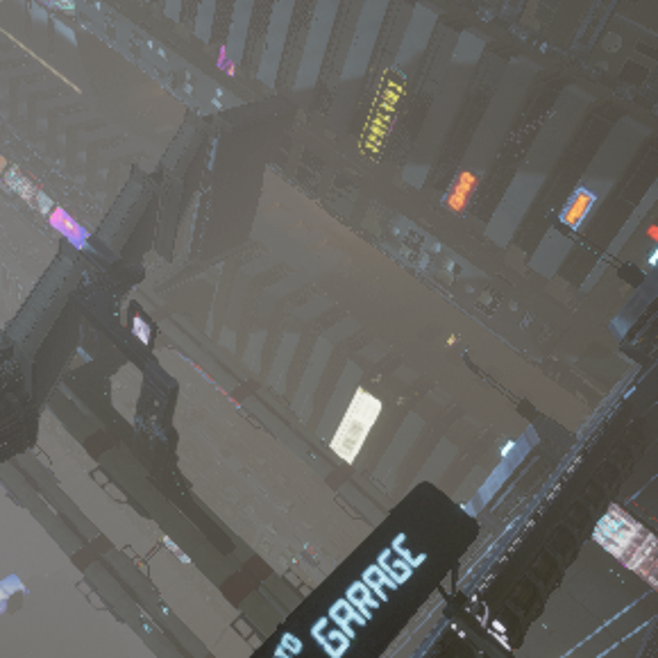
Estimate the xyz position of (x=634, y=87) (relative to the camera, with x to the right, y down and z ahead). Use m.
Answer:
(14.16, -11.30, 34.61)

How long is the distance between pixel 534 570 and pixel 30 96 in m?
64.3

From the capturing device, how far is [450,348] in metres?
59.5

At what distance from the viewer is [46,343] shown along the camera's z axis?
29347 millimetres

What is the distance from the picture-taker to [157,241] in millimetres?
40933

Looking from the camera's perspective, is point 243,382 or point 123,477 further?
point 243,382

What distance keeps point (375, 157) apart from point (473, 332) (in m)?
23.1

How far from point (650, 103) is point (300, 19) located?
66.7 ft

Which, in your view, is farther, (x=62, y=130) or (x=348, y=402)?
(x=62, y=130)

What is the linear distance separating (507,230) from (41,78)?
52.6 m

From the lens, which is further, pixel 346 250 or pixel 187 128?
pixel 346 250

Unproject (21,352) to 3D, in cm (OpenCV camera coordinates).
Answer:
(-1168, 90, 2695)

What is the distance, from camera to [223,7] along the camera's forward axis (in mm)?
46296

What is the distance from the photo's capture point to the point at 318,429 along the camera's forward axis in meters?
61.0

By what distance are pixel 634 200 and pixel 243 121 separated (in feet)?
72.7

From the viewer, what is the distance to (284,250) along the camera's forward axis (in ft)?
203

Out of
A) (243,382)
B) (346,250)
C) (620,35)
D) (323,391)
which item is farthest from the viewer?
(346,250)

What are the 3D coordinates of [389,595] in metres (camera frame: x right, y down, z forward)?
(1.40, 6.46, 17.64)

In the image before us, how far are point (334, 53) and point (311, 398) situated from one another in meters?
27.9

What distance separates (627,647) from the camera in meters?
34.4

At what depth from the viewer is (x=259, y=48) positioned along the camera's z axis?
151 ft

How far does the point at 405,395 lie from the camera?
54941 millimetres

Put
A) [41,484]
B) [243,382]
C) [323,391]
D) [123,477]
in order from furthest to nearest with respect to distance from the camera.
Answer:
[323,391], [243,382], [41,484], [123,477]
